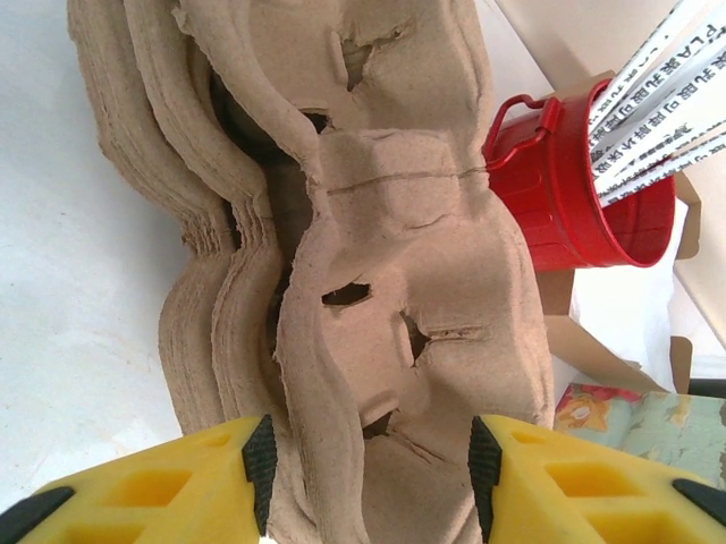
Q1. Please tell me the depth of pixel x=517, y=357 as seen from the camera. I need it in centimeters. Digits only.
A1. 15.1

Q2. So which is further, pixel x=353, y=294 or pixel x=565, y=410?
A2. pixel x=565, y=410

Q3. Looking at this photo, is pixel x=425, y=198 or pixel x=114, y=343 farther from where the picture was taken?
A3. pixel x=114, y=343

